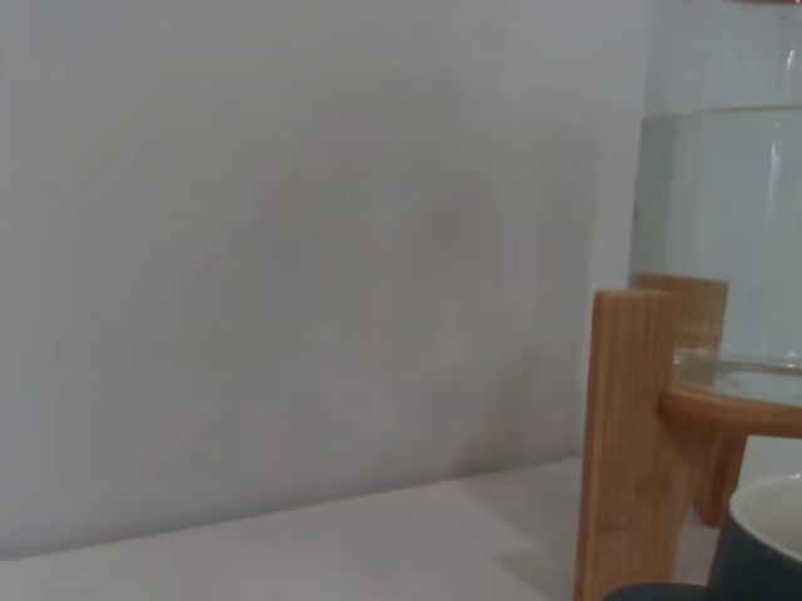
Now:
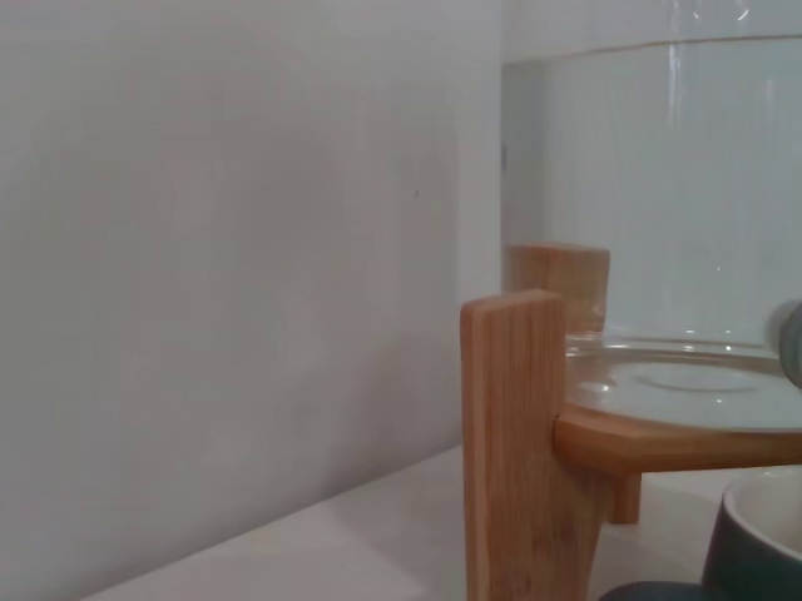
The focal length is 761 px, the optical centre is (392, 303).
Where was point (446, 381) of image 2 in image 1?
[565, 399]
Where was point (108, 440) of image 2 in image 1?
[298, 392]
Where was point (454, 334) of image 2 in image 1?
[576, 359]
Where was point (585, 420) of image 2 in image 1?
[687, 393]
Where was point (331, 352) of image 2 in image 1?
[471, 355]
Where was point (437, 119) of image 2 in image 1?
[580, 173]
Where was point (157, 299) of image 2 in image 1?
[348, 288]
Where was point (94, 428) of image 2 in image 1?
[290, 381]
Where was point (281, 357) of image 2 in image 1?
[432, 351]
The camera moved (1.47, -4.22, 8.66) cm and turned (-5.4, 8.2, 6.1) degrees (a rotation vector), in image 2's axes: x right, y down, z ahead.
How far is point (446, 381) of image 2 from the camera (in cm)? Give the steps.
In image 1: (565, 399)
Lens distortion: small
With the camera's turn undone = (565, 399) rotated by (5.4, -8.2, -6.1) degrees = (458, 313)
Disparity in y = 313 - 381 = -68 px
Pixels from centre = 313 - 303 = 10 px
Depth = (focal length * move down - pixels from centre * move ahead) / disparity = (761 * (-4.22) - 10 * 8.66) / (-68) = (-3211.42 - 86.6) / (-68) = -3298.02 / (-68) = 48.5 cm
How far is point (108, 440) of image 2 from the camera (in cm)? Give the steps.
In image 1: (298, 392)
Lens distortion: small
With the camera's turn undone = (298, 392) rotated by (5.4, -8.2, -6.1) degrees = (192, 337)
Disparity in y = 337 - 440 = -103 px
Pixels from centre = 337 - 303 = 34 px
Depth = (focal length * move down - pixels from centre * move ahead) / disparity = (761 * (-4.22) - 34 * 8.66) / (-103) = (-3211.42 - 294.44) / (-103) = -3505.86 / (-103) = 34.0 cm
